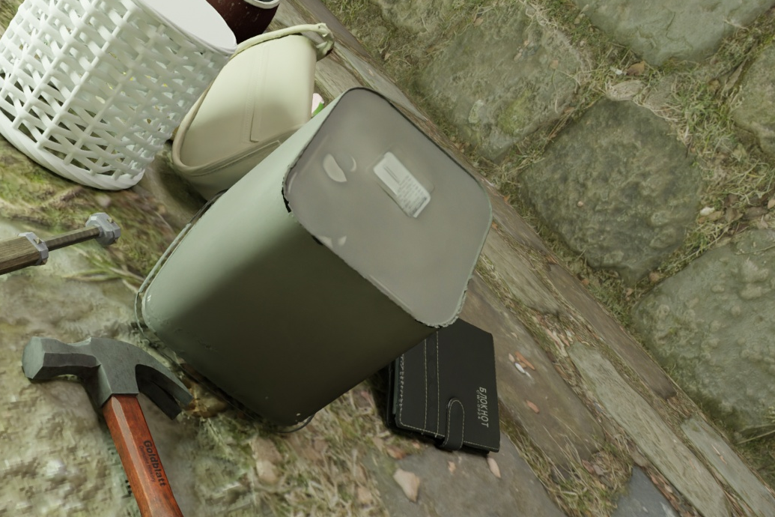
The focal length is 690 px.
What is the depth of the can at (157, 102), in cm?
87.0
